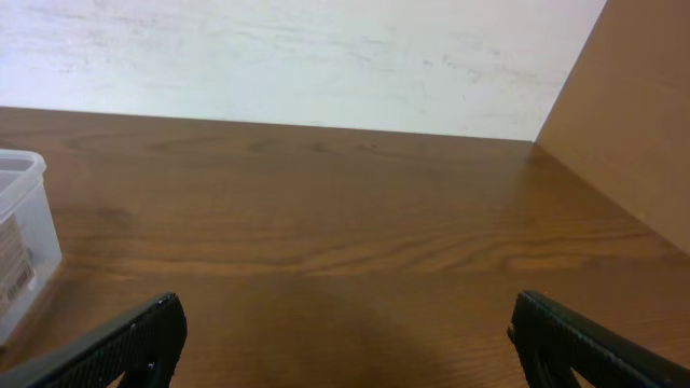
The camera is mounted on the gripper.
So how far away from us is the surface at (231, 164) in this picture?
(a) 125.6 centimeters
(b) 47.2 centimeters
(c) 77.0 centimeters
(b) 47.2 centimeters
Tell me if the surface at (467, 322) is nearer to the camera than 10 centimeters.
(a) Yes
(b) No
(b) No
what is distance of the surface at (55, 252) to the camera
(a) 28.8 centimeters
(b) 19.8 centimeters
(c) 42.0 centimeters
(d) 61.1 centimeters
(a) 28.8 centimeters
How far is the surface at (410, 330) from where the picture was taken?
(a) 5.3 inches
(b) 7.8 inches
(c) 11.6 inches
(c) 11.6 inches
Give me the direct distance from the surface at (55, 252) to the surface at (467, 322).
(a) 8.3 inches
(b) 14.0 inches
(b) 14.0 inches
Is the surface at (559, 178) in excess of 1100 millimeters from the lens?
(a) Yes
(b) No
(b) No
